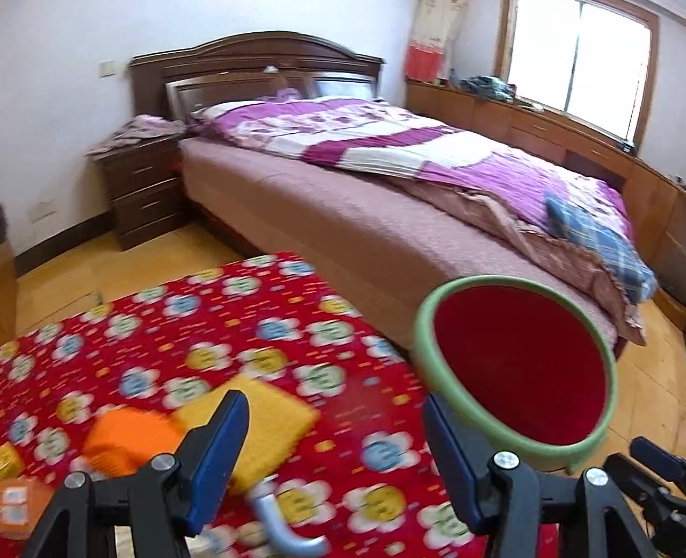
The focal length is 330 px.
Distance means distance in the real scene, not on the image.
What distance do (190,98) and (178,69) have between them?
22.0 centimetres

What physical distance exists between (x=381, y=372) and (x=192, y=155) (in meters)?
1.456

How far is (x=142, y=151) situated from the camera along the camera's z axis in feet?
4.223

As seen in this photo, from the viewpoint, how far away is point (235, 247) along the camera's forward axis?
4.569 ft

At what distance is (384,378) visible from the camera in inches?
10.71

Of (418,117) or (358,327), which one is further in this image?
(418,117)

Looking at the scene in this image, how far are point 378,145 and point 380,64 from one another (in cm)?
189.0

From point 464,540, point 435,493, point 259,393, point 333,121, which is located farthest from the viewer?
point 333,121

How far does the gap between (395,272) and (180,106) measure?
1538 millimetres

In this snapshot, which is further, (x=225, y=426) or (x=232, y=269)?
(x=232, y=269)

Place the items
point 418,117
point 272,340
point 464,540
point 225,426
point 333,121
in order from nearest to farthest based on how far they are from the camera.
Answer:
1. point 225,426
2. point 464,540
3. point 272,340
4. point 333,121
5. point 418,117

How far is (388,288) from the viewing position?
0.825m

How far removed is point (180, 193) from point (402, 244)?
130.2cm

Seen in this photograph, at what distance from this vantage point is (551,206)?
2.104 feet

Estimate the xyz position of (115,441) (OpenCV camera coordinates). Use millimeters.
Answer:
(-133, 91, 141)

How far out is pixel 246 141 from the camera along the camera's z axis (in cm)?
131.2

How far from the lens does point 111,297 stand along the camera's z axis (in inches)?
44.90

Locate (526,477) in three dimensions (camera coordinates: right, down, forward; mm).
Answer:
(46, 47, 61)

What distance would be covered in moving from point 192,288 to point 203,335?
0.081 meters

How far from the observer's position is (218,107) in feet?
4.694

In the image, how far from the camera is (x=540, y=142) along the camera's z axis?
2300 millimetres

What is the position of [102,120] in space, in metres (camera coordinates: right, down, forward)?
(-1.271, -0.894, 1.273)

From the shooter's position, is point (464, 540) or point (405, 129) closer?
point (464, 540)
